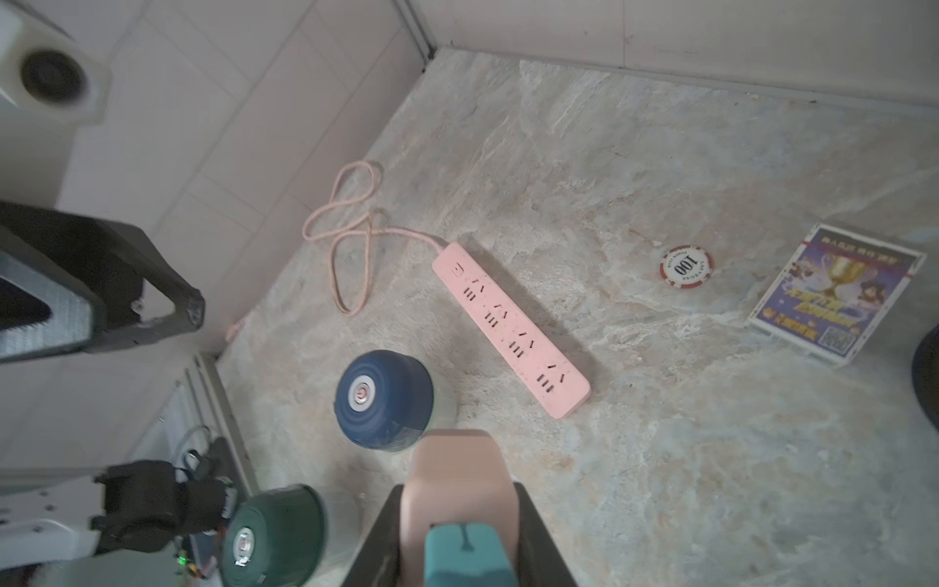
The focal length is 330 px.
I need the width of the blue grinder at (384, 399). I'd say 0.094 meters.
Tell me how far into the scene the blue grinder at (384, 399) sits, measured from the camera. 0.285 meters.
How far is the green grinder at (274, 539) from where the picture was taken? 0.301 meters or so.
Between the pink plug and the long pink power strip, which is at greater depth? The long pink power strip is more distant.
